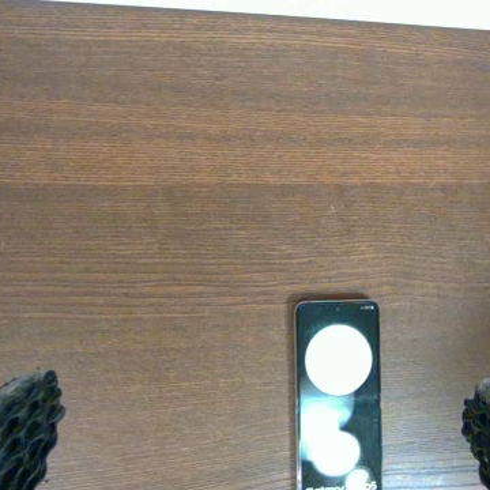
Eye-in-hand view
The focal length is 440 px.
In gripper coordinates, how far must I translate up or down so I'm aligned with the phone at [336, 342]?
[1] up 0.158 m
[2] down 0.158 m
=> 2
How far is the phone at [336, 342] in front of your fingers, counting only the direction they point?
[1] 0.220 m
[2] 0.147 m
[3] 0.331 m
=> 1
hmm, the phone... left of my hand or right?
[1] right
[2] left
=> 1
